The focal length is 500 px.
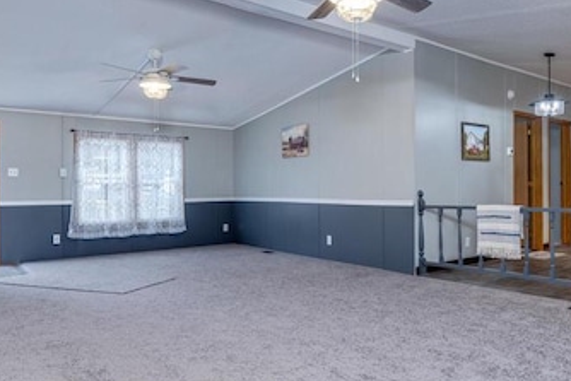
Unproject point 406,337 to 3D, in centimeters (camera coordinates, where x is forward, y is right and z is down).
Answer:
(346, 85, 103)

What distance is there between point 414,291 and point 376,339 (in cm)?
161

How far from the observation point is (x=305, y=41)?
5963mm

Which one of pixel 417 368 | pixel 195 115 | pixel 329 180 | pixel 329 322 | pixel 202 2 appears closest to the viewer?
pixel 417 368

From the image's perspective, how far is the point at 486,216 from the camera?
17.3 ft

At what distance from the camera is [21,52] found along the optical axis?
5601mm

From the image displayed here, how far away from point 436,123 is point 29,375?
4859 mm

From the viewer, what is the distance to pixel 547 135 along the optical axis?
773 cm

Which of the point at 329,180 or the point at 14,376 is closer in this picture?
the point at 14,376

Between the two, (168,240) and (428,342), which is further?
(168,240)

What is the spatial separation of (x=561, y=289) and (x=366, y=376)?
10.2ft

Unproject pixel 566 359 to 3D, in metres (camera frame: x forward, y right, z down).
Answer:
(2.92, 1.71, 1.02)

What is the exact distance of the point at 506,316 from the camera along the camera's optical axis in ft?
12.8

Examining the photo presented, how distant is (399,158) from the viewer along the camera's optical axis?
19.4ft

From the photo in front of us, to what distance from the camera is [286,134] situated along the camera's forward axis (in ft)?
25.8

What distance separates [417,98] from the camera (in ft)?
18.9

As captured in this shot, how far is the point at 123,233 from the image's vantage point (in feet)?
26.8

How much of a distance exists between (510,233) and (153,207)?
5617 millimetres

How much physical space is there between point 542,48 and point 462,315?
354 cm

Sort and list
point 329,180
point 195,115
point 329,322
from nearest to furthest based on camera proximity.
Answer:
point 329,322, point 329,180, point 195,115

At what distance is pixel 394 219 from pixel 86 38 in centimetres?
394

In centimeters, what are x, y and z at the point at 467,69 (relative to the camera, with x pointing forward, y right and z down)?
(638, 237, -157)
